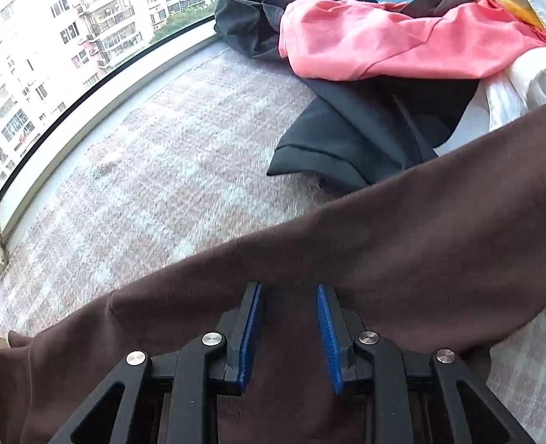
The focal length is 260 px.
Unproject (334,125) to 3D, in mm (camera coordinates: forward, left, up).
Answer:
(171, -43, 69)

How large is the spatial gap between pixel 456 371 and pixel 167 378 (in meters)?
0.087

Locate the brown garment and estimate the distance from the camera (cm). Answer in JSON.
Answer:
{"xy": [420, 231], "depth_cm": 10.9}

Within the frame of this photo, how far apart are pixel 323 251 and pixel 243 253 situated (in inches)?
1.45

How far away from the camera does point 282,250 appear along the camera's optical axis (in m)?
0.118

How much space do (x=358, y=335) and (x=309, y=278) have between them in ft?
0.147

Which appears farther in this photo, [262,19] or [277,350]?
[262,19]

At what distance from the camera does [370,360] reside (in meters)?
0.067

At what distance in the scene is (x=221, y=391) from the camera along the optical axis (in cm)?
6.5

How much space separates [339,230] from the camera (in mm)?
117

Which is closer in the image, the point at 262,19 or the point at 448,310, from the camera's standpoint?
the point at 448,310

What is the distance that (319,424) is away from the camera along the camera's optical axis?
9.6 centimetres

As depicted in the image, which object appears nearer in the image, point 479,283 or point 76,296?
point 479,283

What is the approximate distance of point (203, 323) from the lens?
0.384ft

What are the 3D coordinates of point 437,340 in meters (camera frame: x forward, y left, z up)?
(0.096, -0.078, -0.058)

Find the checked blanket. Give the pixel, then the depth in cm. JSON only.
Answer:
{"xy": [169, 173], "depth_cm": 18.1}

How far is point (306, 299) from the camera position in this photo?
0.118 meters

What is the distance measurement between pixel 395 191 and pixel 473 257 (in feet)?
0.174

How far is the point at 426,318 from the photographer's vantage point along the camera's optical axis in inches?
4.04
